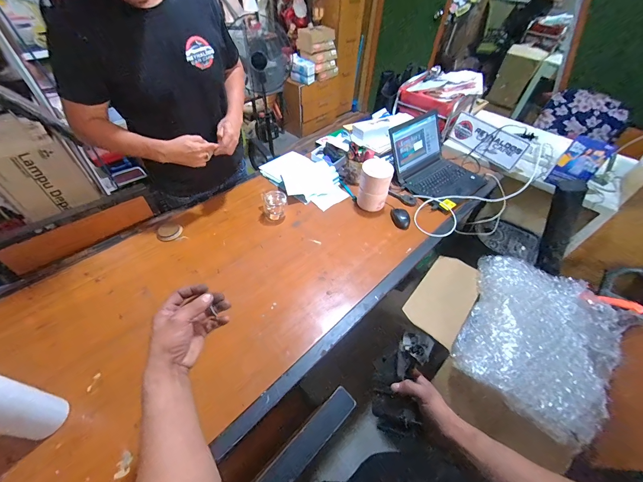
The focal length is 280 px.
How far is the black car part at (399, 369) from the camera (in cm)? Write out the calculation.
Endpoints: (407, 332), (393, 435)
Physical size: about 19.2 cm
Apparent size = sqrt((407 - 393)^2 + (435 - 332)^2) = 104 px
Depth = focal length * physical size / apparent size = 280 * 19.2 / 104 = 51.7 cm
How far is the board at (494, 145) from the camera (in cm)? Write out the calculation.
Endpoints: (453, 126), (521, 158)
Physical size: about 37.4 cm
Apparent size = sqrt((521 - 453)^2 + (158 - 126)^2) = 75 px
Depth = focal length * physical size / apparent size = 280 * 37.4 / 75 = 139.6 cm
